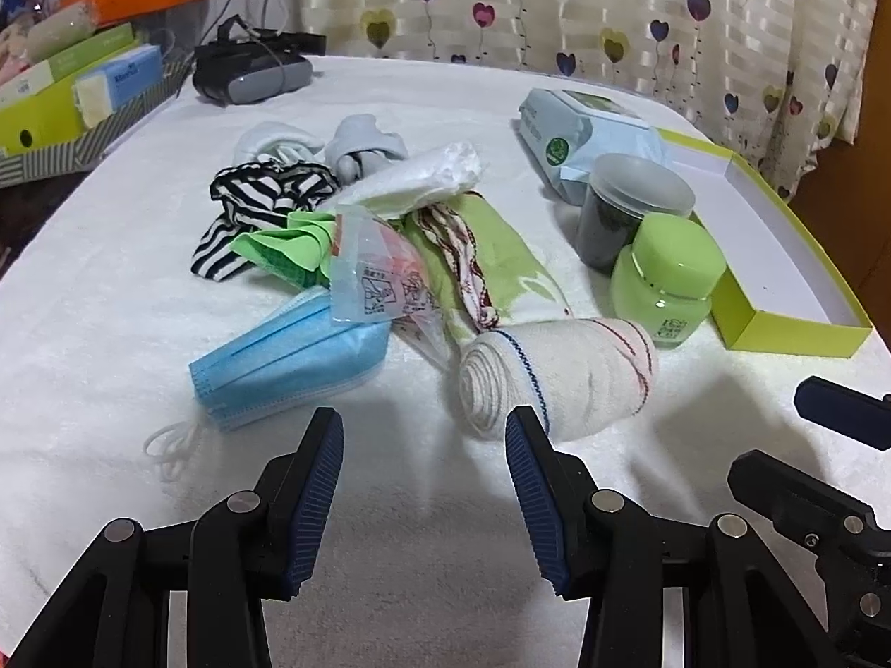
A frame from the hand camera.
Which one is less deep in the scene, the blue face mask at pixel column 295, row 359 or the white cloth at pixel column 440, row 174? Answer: blue face mask
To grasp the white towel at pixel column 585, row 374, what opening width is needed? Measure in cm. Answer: 4.5
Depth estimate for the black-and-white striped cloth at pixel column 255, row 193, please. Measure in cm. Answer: 21.1
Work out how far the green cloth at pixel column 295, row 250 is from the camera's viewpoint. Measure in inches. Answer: 6.9
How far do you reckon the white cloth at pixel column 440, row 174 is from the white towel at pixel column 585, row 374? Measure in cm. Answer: 11.0
